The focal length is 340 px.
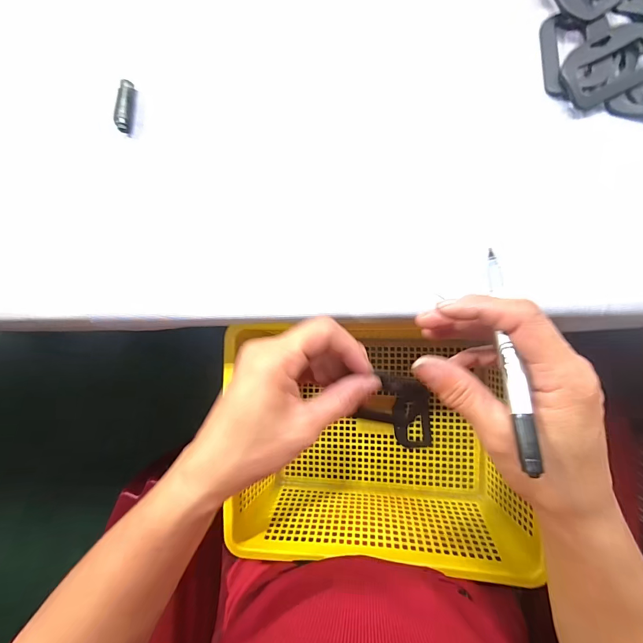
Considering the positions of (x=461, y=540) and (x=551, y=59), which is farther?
(x=461, y=540)

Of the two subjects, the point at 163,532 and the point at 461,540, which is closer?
the point at 163,532

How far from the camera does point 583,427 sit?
155mm

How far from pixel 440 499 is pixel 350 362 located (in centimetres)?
28.9

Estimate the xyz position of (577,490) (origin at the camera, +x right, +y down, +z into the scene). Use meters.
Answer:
(0.120, 0.079, 0.157)

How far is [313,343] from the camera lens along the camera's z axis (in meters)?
0.190

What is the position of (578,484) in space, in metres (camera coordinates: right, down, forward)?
(0.120, 0.076, 0.157)

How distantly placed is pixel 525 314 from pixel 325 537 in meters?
0.301

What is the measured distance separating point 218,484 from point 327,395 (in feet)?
0.244

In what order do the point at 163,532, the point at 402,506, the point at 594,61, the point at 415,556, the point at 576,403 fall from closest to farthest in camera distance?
the point at 576,403
the point at 163,532
the point at 594,61
the point at 415,556
the point at 402,506

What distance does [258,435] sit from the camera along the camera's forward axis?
0.179m

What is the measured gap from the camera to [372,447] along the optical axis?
416 millimetres

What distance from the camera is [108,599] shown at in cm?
20.2

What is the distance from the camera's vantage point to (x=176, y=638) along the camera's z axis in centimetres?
38.0

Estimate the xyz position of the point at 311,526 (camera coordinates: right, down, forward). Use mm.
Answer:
(-10, 217, 356)

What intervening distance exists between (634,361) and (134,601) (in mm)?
593

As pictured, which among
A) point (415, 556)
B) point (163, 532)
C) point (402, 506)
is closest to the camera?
point (163, 532)

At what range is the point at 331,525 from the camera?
355 mm

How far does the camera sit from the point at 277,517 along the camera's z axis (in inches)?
14.55

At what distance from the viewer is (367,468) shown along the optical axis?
1.364 feet

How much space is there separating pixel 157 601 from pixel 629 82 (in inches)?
18.78

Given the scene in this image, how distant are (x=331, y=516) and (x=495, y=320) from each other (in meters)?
0.301

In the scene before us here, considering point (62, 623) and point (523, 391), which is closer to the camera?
point (523, 391)
